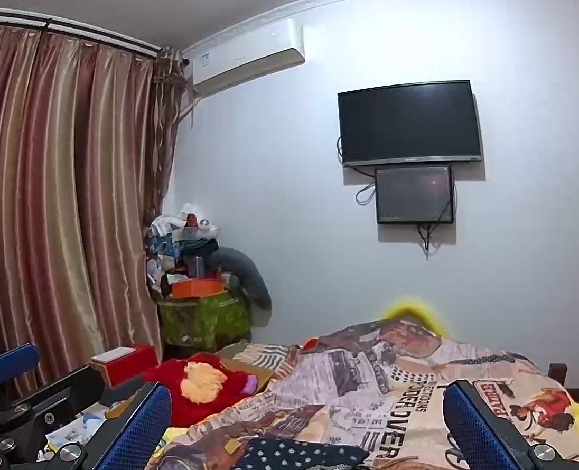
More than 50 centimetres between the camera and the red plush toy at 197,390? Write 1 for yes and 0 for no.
1
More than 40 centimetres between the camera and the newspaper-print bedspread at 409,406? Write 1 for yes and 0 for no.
1
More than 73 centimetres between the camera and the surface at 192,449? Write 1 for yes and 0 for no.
0
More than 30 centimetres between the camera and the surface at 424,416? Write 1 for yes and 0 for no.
1
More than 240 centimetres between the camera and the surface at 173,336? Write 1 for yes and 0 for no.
0
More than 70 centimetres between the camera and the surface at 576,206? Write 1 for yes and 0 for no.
1
